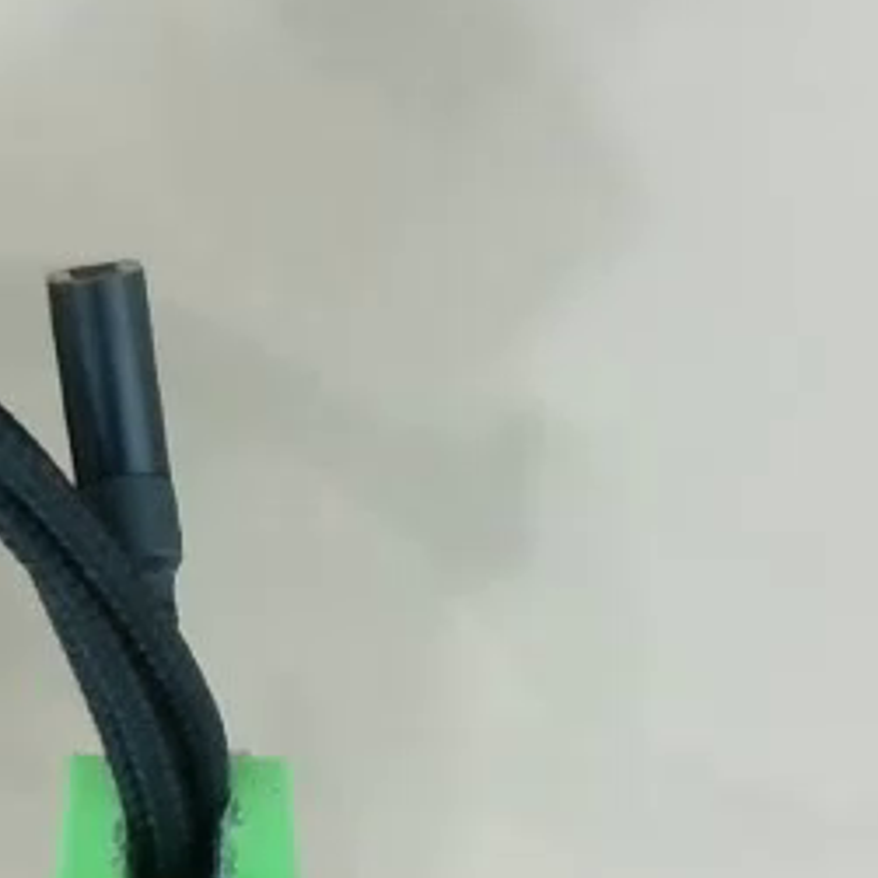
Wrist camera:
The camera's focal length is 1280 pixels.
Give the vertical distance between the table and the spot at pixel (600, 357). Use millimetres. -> 0 mm.
